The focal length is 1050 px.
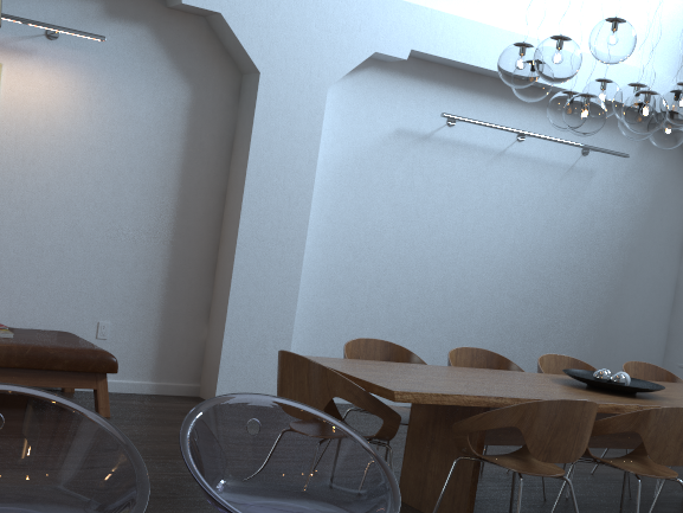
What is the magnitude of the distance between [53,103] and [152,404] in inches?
89.5

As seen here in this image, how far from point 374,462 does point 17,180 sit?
5.50 meters

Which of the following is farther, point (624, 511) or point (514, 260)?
point (514, 260)

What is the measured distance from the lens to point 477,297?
379 inches

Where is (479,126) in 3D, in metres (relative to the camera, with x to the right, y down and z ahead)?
(1.23, -1.15, 9.45)

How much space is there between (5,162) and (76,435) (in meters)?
5.50

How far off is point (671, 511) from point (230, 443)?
4923mm

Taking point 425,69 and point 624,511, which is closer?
point 624,511

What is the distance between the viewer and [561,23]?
9.82m

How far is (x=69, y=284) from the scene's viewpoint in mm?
7623

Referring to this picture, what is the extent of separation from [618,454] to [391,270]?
2.40m

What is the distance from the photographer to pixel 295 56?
318 inches

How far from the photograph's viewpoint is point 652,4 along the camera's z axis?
34.1 ft

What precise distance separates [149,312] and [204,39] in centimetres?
211

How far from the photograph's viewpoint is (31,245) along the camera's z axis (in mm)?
7452

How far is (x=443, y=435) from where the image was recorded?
5.60 metres

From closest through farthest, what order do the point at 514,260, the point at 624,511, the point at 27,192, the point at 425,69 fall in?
the point at 624,511 → the point at 27,192 → the point at 425,69 → the point at 514,260

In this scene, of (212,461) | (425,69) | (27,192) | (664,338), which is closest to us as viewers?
(212,461)

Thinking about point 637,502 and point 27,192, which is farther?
point 27,192

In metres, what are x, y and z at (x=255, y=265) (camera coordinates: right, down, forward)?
(-0.67, 0.07, 8.07)

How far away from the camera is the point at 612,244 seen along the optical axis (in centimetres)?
1044

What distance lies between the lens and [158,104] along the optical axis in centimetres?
786

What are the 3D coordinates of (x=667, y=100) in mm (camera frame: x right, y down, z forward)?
(1769, -847, 5831)
